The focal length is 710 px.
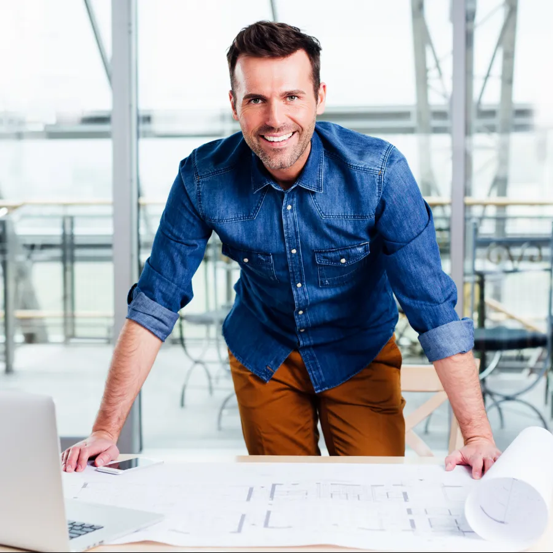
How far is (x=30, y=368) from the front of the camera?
120 inches

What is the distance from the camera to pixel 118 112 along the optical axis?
281 centimetres

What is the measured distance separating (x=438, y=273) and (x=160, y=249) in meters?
0.59

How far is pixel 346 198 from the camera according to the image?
1.51 metres

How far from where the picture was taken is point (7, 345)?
3.03 meters

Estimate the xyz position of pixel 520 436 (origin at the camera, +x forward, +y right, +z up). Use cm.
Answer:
(109, 37, -25)

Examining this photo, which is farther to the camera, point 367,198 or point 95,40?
point 95,40

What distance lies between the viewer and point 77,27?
2.86 metres

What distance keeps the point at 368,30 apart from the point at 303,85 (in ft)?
4.87

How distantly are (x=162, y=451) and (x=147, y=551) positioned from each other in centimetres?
208

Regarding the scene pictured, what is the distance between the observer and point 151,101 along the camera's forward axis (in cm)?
287

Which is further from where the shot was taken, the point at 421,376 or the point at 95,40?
the point at 95,40

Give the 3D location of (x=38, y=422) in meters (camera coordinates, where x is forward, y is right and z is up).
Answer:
(0.84, -0.28, -0.17)

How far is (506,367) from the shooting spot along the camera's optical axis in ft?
9.37

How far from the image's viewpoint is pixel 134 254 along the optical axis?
2877 mm

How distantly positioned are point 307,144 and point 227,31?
60.2 inches

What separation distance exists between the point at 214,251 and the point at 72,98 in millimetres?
847

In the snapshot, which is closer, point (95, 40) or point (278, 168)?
point (278, 168)

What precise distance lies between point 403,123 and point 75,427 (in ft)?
6.01

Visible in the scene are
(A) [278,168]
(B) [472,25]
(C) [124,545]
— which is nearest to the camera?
(C) [124,545]

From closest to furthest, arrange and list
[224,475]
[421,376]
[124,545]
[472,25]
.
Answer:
[124,545] < [224,475] < [421,376] < [472,25]

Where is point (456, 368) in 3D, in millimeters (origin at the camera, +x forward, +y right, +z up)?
(1354, 343, -176)

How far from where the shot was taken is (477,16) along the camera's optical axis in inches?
108
